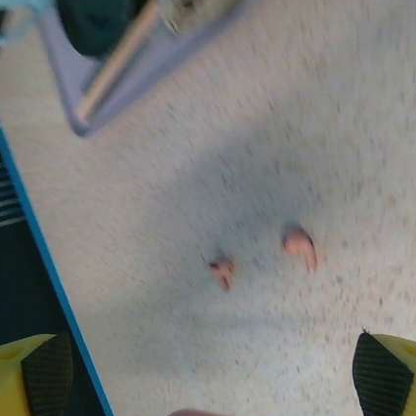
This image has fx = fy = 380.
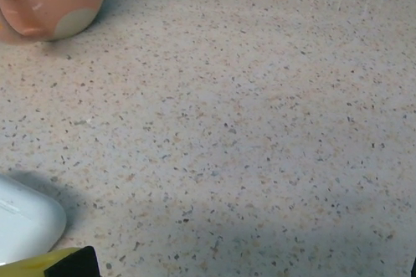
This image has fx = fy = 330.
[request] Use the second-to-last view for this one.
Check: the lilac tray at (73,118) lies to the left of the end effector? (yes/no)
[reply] Yes.
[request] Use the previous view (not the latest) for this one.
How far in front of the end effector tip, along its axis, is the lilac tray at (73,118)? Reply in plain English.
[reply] 392 millimetres.
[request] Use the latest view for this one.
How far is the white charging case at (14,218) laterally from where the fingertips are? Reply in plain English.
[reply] Just about 111 millimetres to the left.
